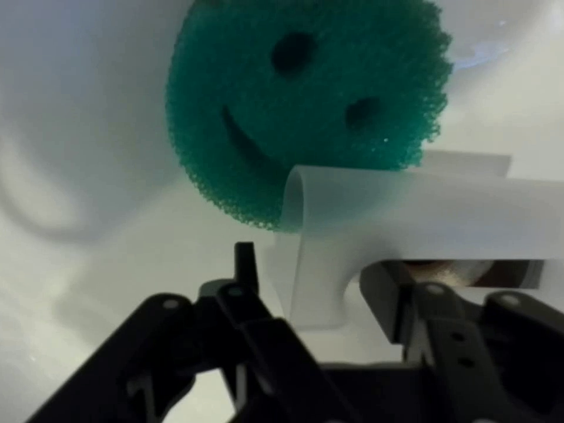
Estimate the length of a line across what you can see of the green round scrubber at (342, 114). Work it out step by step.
Actual span ≈ 9.4 cm
Edges: (167, 114), (439, 114)
Span in the image = 439 - 167 = 272 px
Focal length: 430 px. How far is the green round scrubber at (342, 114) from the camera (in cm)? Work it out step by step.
Depth = focal length · actual span / span in the image = 430 · 9.4 / 272 = 14.9 cm
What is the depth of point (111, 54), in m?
0.16
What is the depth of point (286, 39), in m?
0.14
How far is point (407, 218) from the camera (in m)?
0.15
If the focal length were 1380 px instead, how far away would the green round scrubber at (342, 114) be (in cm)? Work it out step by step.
Depth = focal length · actual span / span in the image = 1380 · 9.4 / 272 = 47.7 cm
